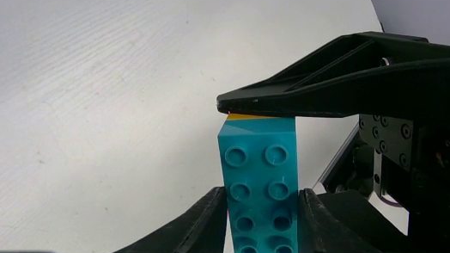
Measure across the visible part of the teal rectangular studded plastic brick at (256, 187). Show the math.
Physical span ≈ 3.0 cm
Edges: (226, 189), (297, 186)
Apparent span = sqrt((297 - 226)^2 + (189 - 186)^2) = 71 px
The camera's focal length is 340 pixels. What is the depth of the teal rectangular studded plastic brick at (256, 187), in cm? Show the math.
Depth = focal length * physical span / apparent span = 340 * 3.0 / 71 = 14.4 cm
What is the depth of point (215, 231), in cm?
12.0
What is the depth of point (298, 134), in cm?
48.9
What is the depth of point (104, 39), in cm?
31.0
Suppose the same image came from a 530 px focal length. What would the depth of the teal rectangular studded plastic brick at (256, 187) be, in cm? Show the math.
Depth = focal length * physical span / apparent span = 530 * 3.0 / 71 = 22.4 cm
